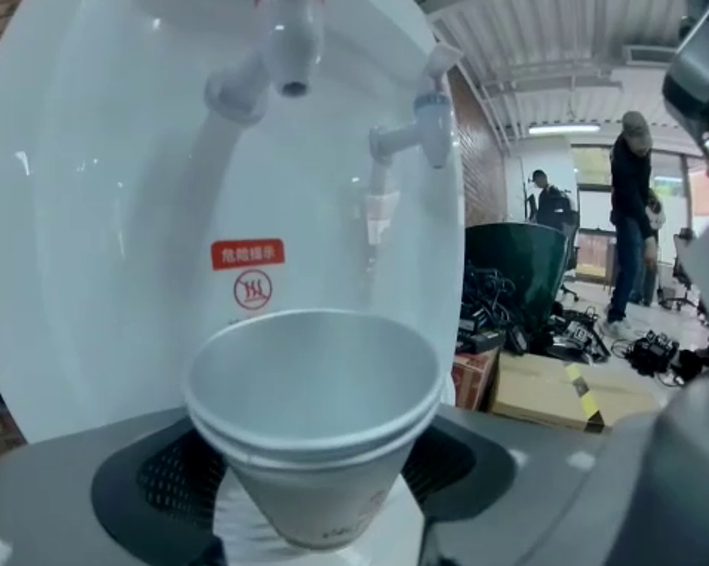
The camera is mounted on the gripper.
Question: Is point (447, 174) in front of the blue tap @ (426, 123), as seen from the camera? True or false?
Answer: false

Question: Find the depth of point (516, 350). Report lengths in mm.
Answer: It's roughly 662 mm from the lens.

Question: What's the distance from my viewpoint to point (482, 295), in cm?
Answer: It's 69.9 cm away.

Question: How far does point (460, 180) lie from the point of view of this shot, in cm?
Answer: Approximately 19.8 cm.

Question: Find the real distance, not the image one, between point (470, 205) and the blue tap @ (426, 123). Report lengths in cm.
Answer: Around 190.1 cm.

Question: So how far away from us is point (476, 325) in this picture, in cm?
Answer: Somewhere near 59.7 cm.

